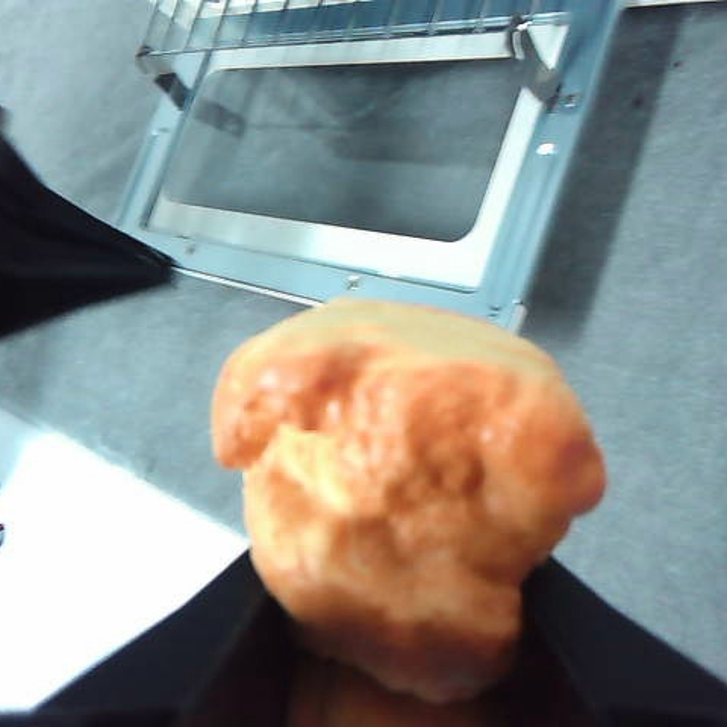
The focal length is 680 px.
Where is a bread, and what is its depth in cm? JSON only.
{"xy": [402, 485], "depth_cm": 7.6}
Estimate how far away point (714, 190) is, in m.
0.280
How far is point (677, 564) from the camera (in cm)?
25.2
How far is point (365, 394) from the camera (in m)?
0.080
